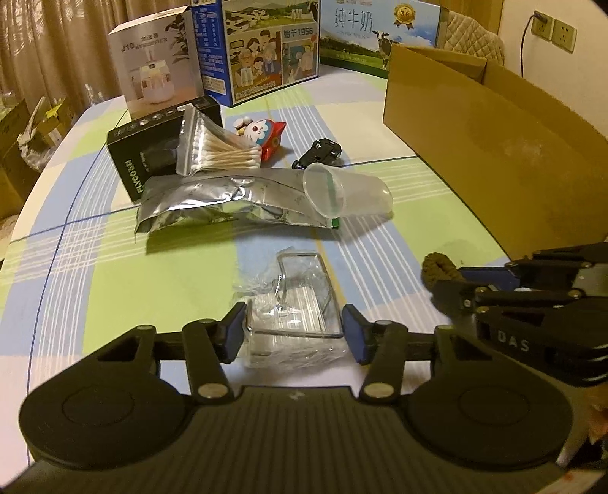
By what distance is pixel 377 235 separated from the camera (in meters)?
0.249

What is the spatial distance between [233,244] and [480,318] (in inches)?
7.80

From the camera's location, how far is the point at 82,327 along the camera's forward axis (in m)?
0.185

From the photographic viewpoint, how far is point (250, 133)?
0.971 ft

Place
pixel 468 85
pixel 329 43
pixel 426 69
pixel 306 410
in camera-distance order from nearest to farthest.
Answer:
pixel 306 410, pixel 468 85, pixel 426 69, pixel 329 43

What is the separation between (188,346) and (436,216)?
263mm

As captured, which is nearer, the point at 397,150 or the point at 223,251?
the point at 223,251

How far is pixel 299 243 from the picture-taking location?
0.245 metres

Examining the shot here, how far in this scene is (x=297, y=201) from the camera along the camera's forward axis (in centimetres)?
23.2

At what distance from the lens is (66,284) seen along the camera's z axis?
0.695 feet

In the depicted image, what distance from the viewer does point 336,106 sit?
16.86 inches

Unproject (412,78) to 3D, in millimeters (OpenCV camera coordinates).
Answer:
(143, -200, 288)

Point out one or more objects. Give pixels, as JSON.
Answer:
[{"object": "hard transparent insert", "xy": [293, 315]}]

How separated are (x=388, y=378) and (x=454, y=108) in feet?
0.938

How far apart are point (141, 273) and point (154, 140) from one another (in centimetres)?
13.5

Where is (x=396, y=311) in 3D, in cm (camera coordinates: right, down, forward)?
(7.5, 5.3, 19.9)

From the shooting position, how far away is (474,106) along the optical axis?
213 millimetres

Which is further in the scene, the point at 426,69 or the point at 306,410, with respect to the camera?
the point at 426,69
